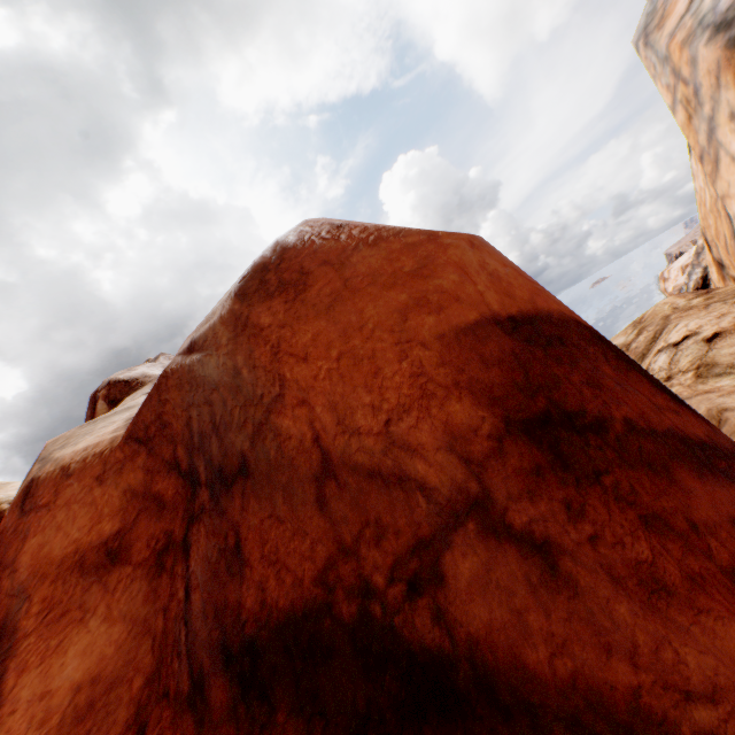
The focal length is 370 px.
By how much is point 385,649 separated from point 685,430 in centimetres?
150

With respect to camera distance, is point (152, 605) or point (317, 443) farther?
point (152, 605)

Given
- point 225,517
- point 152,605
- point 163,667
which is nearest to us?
point 225,517

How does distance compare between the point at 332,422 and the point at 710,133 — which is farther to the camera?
the point at 710,133

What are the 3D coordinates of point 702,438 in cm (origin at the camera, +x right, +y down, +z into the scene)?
(131, 28, 144)

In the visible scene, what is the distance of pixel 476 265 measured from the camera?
1923 mm

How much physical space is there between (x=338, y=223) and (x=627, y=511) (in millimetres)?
2347

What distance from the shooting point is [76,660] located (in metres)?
3.12

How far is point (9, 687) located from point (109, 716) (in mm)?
1130

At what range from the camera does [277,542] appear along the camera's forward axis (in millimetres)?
2041

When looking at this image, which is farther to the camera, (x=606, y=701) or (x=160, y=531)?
(x=160, y=531)

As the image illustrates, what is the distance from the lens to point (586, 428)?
53.9 inches

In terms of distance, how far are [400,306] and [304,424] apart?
0.82 metres

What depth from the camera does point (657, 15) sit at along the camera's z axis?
7.70 meters

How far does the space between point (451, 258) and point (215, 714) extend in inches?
110

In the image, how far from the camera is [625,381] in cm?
156

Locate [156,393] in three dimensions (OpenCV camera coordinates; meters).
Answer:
(-1.95, 0.24, 3.40)

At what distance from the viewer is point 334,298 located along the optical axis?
2057 mm

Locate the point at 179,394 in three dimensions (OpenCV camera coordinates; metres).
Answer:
(-1.54, 0.22, 3.02)

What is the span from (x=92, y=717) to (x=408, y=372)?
3.79 meters

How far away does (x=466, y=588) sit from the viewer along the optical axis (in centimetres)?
137

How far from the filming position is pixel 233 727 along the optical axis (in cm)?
192

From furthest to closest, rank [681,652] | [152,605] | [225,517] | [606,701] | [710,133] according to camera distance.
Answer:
[710,133] > [152,605] > [225,517] > [606,701] > [681,652]
